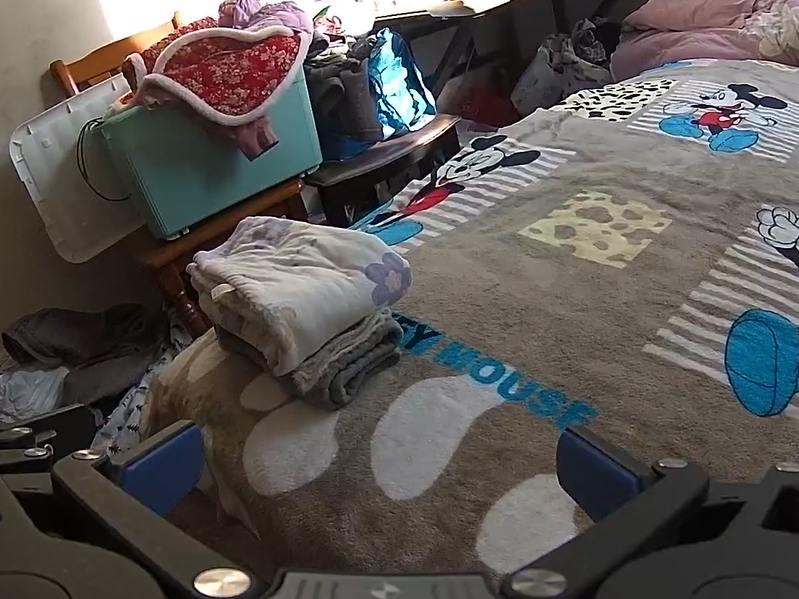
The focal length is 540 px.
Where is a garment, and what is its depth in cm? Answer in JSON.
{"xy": [285, 286], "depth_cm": 44.3}
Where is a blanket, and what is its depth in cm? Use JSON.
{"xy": [711, 263], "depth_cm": 47.7}
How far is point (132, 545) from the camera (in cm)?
6.1
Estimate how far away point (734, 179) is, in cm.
59.3
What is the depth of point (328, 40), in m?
1.26
